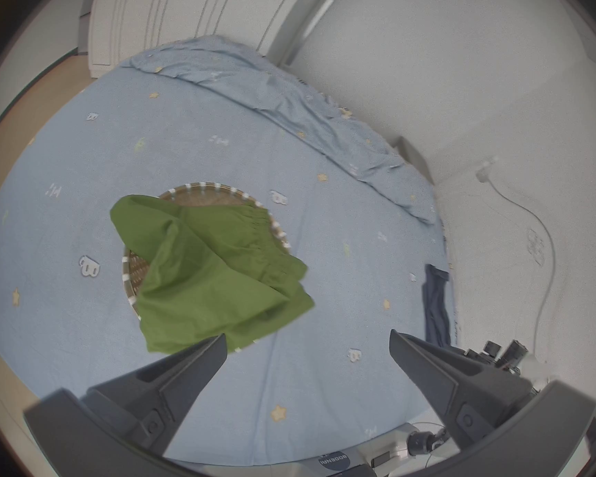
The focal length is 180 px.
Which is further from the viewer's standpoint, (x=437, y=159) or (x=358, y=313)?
(x=437, y=159)

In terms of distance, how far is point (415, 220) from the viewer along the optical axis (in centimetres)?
82.1

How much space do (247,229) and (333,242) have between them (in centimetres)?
26.5

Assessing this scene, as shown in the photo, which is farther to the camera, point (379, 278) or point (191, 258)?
point (379, 278)

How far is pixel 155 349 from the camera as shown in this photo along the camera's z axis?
156mm

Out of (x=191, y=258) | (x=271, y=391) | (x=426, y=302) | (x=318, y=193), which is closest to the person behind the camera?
(x=191, y=258)

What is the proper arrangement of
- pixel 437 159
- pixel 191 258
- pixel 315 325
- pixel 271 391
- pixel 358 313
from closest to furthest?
pixel 191 258, pixel 271 391, pixel 315 325, pixel 358 313, pixel 437 159

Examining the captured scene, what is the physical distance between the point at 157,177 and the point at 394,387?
85.5cm

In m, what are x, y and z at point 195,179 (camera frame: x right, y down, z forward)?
(-0.228, -0.131, 0.361)

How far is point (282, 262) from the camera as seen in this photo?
0.29m

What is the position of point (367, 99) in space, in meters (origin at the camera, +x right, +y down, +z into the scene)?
(0.549, -1.145, 1.183)

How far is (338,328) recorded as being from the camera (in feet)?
1.30

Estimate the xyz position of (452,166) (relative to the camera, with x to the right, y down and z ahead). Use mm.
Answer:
(1307, -638, 1154)

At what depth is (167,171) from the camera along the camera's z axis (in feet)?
1.10

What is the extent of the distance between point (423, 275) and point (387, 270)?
0.30 metres

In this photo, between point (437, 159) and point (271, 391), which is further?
point (437, 159)

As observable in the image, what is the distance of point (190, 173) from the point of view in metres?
0.36

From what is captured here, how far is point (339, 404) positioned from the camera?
0.32 m

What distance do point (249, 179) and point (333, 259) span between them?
0.30m

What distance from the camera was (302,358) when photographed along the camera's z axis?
1.083 feet

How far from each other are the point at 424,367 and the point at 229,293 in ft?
0.66

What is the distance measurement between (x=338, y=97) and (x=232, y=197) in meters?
1.49

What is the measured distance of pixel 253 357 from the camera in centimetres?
29.0
